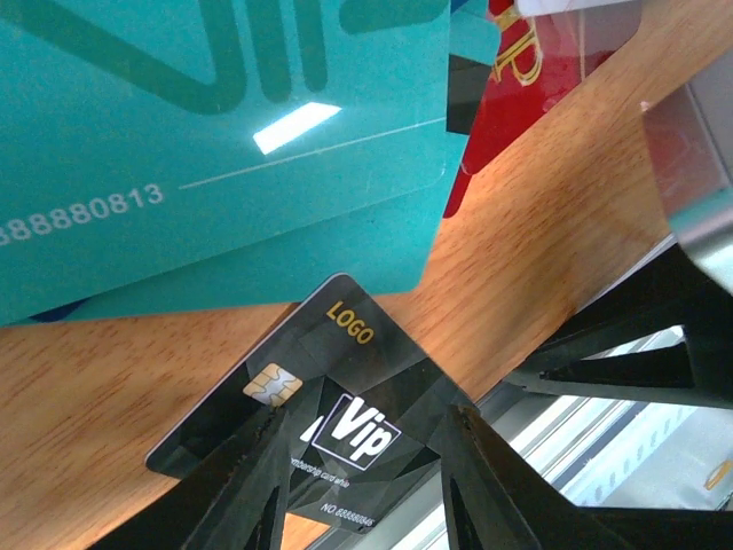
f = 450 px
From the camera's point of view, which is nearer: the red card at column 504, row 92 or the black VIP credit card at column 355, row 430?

It looks like the red card is nearer.

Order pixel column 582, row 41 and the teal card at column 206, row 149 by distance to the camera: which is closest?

The teal card at column 206, row 149 is nearer the lens.

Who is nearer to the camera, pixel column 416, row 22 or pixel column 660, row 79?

Pixel column 416, row 22 is nearer the lens.

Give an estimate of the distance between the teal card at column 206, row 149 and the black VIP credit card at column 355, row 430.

Roughly 0.079 meters.

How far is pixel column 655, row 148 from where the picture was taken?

It's roughly 0.078 meters from the lens.

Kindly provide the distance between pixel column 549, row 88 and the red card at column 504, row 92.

Roughly 0.013 meters.

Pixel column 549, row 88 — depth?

0.093 meters, roughly.

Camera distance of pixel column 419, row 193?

0.087 meters.

